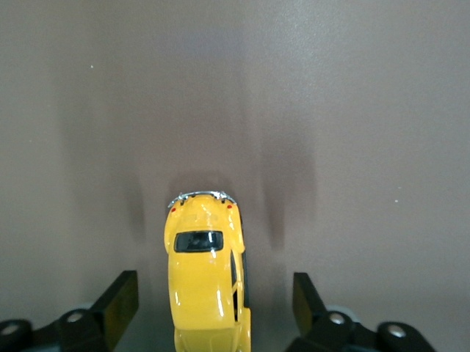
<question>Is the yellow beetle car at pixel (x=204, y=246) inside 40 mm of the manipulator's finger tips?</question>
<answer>Yes</answer>
